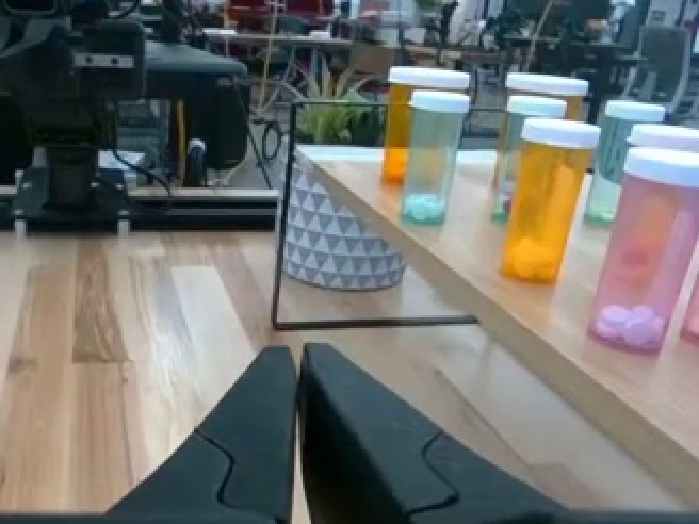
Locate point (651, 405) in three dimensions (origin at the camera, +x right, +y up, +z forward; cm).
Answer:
(8.2, -4.0, 20.8)

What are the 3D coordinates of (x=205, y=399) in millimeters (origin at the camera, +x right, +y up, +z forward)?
(-94, -89, 440)

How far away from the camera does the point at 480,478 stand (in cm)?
6.8

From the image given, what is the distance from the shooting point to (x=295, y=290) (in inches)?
24.59

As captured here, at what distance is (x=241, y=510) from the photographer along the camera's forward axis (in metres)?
0.058

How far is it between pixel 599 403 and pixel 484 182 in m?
0.256

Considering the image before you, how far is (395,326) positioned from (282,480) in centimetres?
52.5

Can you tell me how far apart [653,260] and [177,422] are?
28.7 cm

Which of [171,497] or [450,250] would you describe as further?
[450,250]

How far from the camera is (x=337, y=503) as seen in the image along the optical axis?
0.080m

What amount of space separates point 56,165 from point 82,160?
2.7 centimetres

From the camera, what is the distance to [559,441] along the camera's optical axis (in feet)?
1.498

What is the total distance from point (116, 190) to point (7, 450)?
449 mm

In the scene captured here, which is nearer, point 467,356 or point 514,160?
point 514,160

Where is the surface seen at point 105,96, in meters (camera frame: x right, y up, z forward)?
(-0.200, 0.136, 0.540)

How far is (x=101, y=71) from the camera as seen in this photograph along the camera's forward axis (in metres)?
0.531

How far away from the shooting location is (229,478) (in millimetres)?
63

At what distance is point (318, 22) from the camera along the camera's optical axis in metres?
4.515

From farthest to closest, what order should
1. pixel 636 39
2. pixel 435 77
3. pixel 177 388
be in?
pixel 636 39 > pixel 177 388 > pixel 435 77

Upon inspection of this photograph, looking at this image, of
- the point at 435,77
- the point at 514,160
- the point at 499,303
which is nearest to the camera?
the point at 499,303

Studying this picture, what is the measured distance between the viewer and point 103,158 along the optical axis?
0.817 metres

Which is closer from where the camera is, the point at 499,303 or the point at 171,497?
the point at 171,497

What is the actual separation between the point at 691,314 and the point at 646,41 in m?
5.248
